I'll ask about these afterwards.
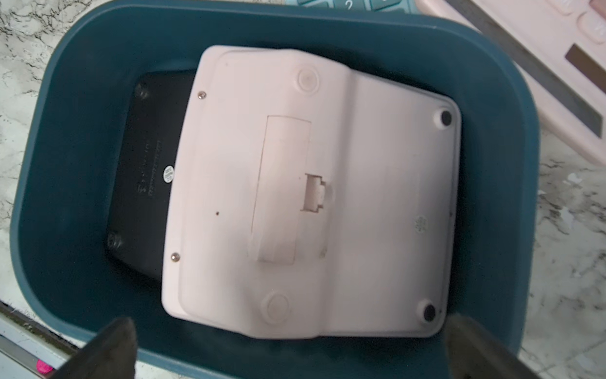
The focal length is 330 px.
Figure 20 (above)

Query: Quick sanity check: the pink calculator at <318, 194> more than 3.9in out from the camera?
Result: yep
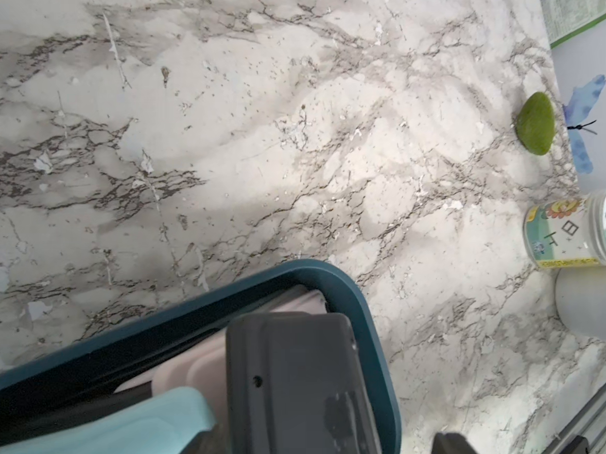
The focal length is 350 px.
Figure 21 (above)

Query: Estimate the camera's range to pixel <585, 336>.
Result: 17.3in
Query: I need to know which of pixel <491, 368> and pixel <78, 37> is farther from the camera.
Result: pixel <491, 368>
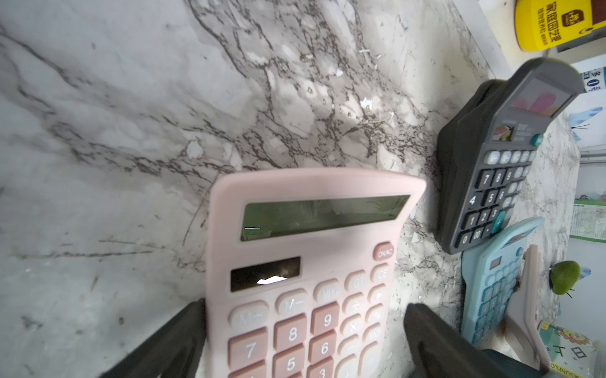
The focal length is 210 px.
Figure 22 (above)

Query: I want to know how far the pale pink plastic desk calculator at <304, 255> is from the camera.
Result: 3.8in
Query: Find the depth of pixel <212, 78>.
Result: 4.1in
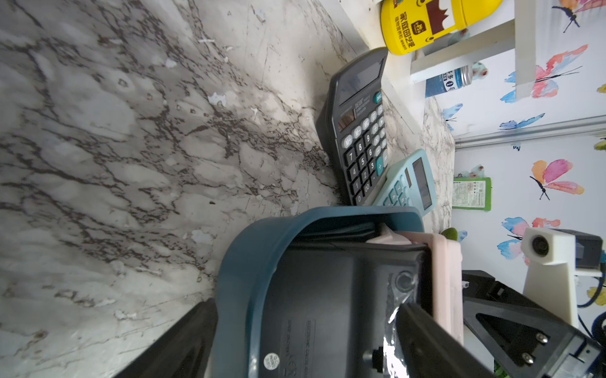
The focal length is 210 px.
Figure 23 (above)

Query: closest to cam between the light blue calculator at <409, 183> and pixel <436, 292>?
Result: pixel <436, 292>
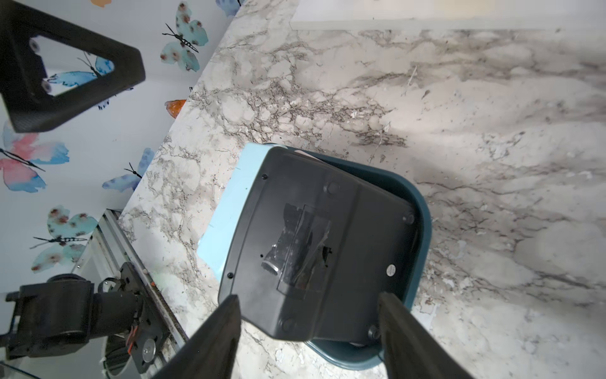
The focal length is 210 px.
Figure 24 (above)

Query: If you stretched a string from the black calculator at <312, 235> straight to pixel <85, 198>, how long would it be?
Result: 26.1in
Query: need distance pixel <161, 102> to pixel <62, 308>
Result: 18.5in
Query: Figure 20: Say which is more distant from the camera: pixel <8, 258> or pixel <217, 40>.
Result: pixel <8, 258>
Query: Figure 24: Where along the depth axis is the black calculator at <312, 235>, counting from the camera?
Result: 5.5in
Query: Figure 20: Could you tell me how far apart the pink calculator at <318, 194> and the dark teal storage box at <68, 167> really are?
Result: 6.1in
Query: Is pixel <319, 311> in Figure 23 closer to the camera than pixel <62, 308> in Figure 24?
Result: yep
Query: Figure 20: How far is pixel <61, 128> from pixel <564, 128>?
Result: 10.3in
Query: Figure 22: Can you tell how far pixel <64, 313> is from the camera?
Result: 3.2in
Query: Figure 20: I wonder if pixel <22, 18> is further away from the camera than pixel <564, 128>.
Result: yep
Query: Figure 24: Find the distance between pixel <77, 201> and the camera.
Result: 20.0in
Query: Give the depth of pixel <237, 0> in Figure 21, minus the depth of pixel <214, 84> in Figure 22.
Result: 7.5in
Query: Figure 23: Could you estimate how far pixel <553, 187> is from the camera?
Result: 23.2in
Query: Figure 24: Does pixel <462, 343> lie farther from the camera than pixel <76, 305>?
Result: nope
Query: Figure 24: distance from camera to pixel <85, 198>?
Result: 20.4in
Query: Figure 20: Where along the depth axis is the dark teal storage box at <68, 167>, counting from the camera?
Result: 7.4in
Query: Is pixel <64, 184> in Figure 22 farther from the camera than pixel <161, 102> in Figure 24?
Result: nope
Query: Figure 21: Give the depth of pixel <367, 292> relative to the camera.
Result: 12.3in
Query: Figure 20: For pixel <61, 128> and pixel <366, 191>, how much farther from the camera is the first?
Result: 1.0in
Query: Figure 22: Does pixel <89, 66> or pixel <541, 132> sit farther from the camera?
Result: pixel <541, 132>
